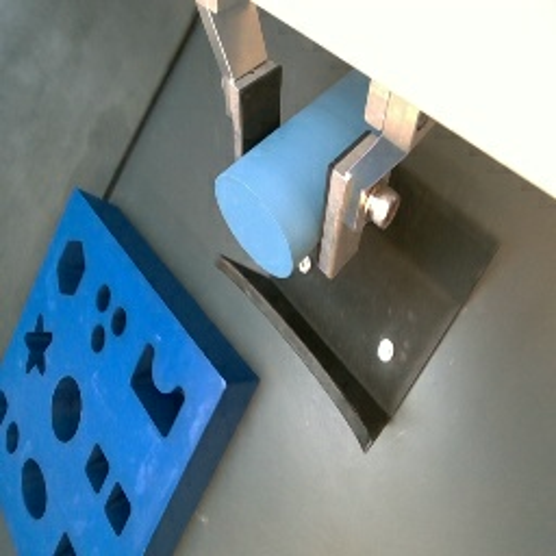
closer to camera: the spot at (428, 150) or the spot at (250, 342)? The spot at (428, 150).
closer to camera: the spot at (481, 324) or the spot at (57, 485)? The spot at (481, 324).
closer to camera: the spot at (274, 378) or the spot at (38, 418)? The spot at (274, 378).
Is the gap between the camera and the spot at (109, 348) smaller than 100mm? (Y/N) N.
Find the distance between the spot at (109, 348) and the spot at (481, 324). 278mm.
